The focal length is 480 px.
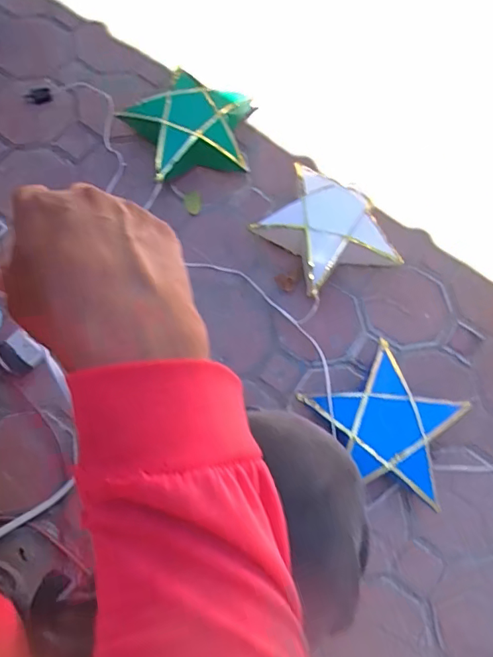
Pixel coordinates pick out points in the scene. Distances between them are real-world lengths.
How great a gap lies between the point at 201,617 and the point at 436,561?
2.276 feet

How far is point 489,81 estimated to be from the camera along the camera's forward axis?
3.949 feet

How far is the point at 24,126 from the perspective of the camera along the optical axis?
92.7 centimetres

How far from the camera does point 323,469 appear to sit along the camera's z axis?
0.26 metres

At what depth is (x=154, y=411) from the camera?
173 millimetres

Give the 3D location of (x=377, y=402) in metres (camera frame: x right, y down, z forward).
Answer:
(0.192, 0.109, 0.706)

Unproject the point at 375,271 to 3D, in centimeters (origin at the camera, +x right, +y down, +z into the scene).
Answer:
(22.8, -10.1, 85.0)

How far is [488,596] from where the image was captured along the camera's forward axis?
2.433 ft

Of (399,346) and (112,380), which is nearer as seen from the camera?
(112,380)

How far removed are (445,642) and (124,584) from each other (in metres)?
0.74

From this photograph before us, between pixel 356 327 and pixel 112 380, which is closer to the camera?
pixel 112 380

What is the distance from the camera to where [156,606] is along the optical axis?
174mm

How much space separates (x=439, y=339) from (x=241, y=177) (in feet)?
1.52

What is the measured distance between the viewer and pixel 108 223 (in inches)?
8.54

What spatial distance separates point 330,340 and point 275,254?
181 millimetres

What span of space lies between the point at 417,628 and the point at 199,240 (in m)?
0.71

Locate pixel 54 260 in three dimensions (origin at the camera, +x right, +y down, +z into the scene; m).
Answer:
(-0.079, -0.028, 0.198)

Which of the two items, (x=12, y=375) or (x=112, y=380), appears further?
(x=12, y=375)

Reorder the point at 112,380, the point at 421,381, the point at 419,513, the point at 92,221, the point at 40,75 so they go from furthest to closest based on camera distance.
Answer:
the point at 40,75 > the point at 421,381 > the point at 419,513 > the point at 92,221 > the point at 112,380

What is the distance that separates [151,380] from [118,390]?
1.2 centimetres

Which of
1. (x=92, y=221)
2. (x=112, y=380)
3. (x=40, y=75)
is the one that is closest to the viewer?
(x=112, y=380)

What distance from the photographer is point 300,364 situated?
2.643ft

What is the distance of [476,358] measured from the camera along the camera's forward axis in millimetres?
841
